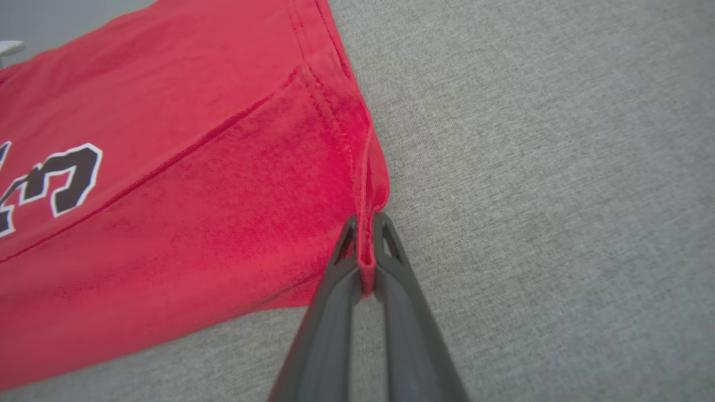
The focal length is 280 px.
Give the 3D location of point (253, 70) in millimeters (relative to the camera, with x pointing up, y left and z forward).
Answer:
(70, 56, 148)

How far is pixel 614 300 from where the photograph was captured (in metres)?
0.095

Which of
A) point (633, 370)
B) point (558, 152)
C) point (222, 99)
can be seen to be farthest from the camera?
point (222, 99)

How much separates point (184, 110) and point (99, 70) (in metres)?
0.086

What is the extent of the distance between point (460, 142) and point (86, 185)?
0.190 m

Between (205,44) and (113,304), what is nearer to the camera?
(113,304)

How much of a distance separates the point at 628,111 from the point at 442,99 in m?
0.080

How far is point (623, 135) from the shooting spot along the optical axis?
113mm

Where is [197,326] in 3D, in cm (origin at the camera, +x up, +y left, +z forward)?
(-5.2, 6.6, 11.2)

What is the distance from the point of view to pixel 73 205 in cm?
13.7

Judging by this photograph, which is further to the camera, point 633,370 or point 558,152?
point 558,152

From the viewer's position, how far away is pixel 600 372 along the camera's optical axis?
9.0 cm

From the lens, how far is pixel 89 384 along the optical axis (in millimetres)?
112

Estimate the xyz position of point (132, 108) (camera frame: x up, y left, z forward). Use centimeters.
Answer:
(5.2, 12.9, 15.4)

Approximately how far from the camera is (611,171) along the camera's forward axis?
10.9 centimetres

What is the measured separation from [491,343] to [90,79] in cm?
26.6

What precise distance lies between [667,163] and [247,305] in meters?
0.181

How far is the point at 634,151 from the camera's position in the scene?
0.110m

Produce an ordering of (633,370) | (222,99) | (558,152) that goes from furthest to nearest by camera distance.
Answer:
(222,99) > (558,152) > (633,370)

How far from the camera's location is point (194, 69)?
15.6cm

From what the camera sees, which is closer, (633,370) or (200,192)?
(633,370)

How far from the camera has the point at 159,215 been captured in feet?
0.415

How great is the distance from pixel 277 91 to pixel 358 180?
6.7 centimetres
